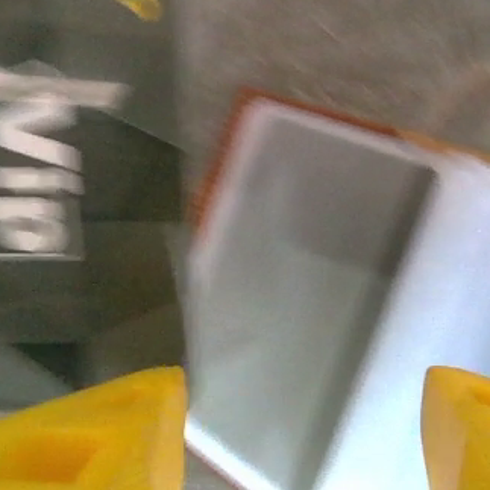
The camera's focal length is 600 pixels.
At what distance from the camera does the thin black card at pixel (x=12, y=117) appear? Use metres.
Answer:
About 0.089 m
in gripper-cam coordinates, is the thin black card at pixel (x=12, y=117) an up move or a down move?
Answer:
Up
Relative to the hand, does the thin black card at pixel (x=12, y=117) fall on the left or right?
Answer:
Left
